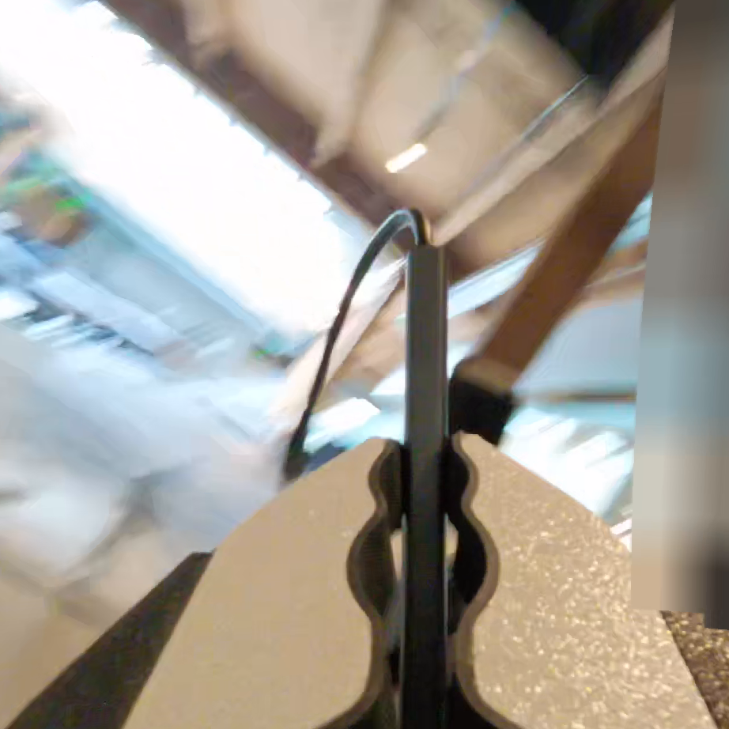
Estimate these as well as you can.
Roughly how much farther back than the thin dark hub @ [424, 366] is the spot at pixel [603, 221], in cm? Tell me briefly. -> Depth-wise, the spot at pixel [603, 221] exceeds the thin dark hub @ [424, 366] by 188.1 cm.
Roughly how much farther back than the spot at pixel [485, 508] is the spot at pixel [622, 213], in cm? Tell me briefly. -> Depth-wise, the spot at pixel [622, 213] exceeds the spot at pixel [485, 508] by 192.0 cm.
Roughly how much farther back than the spot at pixel [531, 590] is the spot at pixel [418, 553], in cm? Tell me briefly. -> Depth-wise, the spot at pixel [418, 553] exceeds the spot at pixel [531, 590] by 3.9 cm.
